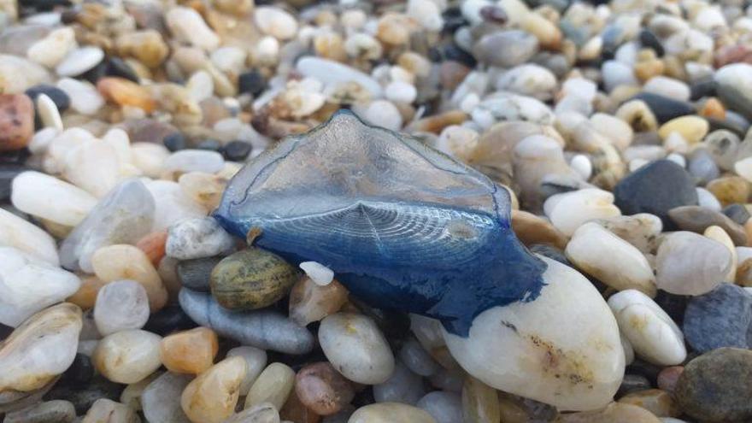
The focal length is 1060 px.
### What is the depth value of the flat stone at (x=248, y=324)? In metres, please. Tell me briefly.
The depth of the flat stone at (x=248, y=324) is 0.179 m.

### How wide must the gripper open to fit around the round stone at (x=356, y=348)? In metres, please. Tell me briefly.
The round stone at (x=356, y=348) is approximately 0.010 m in width.

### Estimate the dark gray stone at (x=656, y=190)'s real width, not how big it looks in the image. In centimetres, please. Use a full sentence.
Side to side, the width of the dark gray stone at (x=656, y=190) is about 1.7 cm.

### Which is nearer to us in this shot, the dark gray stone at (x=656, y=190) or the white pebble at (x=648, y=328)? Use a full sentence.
Of the dark gray stone at (x=656, y=190) and the white pebble at (x=648, y=328), the one in front from the camera's view is the white pebble.

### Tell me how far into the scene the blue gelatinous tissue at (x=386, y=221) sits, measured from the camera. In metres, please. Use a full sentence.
Measured from the camera, the blue gelatinous tissue at (x=386, y=221) is 0.168 m away.

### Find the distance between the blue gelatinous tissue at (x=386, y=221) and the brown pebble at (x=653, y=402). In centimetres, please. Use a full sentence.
Measured point to point, the blue gelatinous tissue at (x=386, y=221) and the brown pebble at (x=653, y=402) are 5.3 cm apart.

